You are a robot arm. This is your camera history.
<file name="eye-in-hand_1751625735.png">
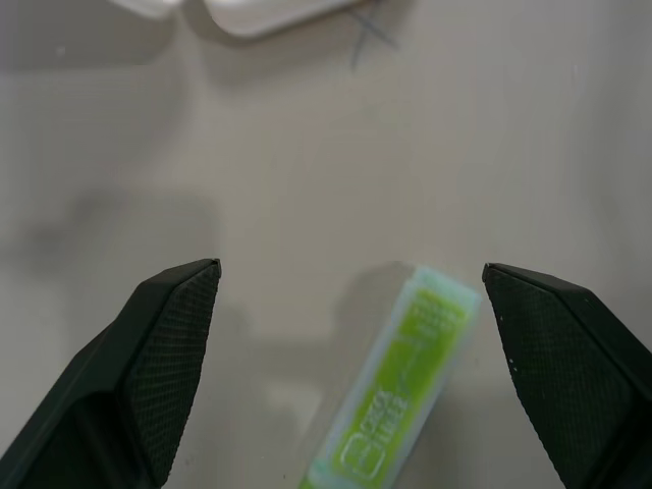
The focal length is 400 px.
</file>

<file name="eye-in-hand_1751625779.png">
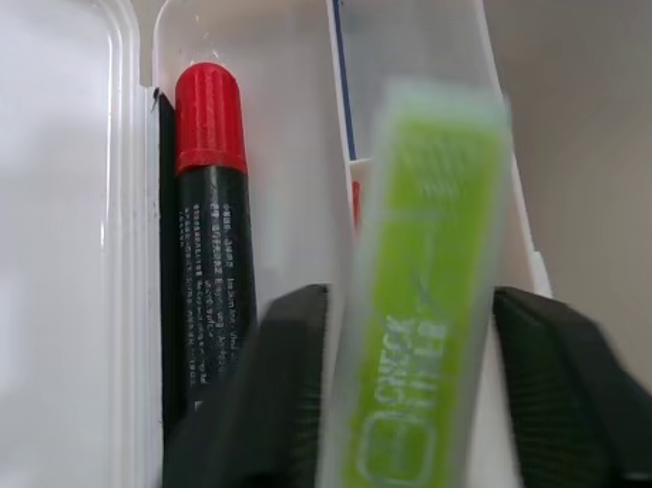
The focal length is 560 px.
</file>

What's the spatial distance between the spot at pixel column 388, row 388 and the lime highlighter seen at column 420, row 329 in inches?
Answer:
around 0.4 in
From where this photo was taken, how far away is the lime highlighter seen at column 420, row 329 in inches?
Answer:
around 3.6 in
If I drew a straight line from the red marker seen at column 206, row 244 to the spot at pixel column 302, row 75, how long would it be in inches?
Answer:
around 2.4 in
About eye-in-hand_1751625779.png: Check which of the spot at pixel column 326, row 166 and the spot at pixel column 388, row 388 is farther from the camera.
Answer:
the spot at pixel column 326, row 166
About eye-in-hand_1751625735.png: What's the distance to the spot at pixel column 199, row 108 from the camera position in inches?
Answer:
around 5.8 in
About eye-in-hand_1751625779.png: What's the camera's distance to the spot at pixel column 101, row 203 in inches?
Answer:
around 5.3 in
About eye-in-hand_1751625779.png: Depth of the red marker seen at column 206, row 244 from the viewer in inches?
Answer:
around 5.2 in
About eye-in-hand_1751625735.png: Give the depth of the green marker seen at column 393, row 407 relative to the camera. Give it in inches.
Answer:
around 4.7 in
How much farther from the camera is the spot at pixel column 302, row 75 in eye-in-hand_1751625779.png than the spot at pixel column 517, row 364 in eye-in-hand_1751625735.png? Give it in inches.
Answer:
3.0 in
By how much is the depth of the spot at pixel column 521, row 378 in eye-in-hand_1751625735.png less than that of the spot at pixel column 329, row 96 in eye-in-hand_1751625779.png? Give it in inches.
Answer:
2.8 in
